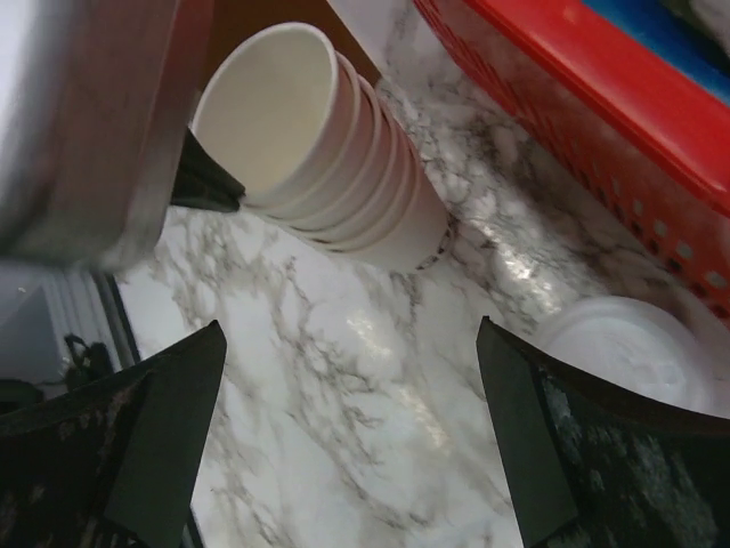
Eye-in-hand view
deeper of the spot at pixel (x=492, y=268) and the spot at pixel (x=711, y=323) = the spot at pixel (x=492, y=268)
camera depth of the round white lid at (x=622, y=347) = 0.26 m
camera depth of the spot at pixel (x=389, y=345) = 0.37 m
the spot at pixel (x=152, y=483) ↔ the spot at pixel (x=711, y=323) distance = 0.31 m
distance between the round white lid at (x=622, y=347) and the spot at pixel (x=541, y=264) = 0.09 m
